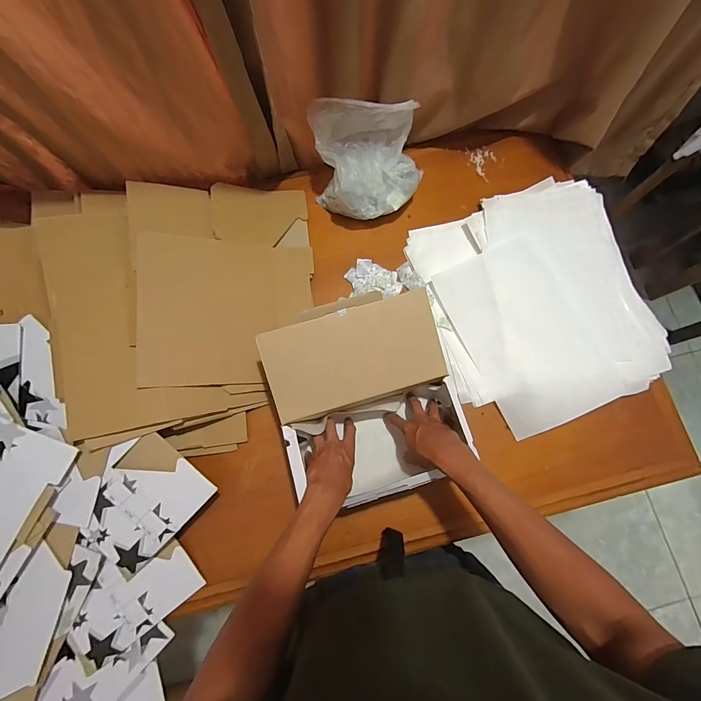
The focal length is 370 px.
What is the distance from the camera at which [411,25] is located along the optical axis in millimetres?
536

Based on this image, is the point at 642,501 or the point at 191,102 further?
the point at 642,501

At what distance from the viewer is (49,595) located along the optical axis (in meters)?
0.553

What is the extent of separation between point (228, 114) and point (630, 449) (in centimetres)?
89.9

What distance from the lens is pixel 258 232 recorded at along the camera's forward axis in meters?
0.733

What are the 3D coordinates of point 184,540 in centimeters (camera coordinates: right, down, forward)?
(-28.5, 32.7, 63.1)

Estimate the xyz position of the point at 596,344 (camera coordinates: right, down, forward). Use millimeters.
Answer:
(445, -11, 664)

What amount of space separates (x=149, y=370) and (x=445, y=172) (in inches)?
27.86

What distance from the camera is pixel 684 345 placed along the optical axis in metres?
1.487

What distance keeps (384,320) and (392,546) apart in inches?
13.61

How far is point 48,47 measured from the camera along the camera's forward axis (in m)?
0.435

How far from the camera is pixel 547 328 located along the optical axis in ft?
2.220

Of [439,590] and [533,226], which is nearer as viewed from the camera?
[439,590]

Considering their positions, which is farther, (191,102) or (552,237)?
(552,237)

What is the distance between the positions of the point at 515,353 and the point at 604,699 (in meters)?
0.501

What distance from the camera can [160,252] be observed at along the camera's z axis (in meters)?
0.644

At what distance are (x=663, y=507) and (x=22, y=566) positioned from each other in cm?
184.7

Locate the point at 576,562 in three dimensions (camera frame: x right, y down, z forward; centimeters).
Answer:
(24.1, 22.6, 39.0)

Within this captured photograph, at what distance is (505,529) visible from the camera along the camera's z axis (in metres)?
0.436

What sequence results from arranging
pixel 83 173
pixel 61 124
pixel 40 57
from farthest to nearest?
1. pixel 83 173
2. pixel 61 124
3. pixel 40 57

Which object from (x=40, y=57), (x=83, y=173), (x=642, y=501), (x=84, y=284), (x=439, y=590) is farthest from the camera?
(x=642, y=501)

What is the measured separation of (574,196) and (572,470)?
548 millimetres

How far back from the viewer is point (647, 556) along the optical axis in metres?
1.317
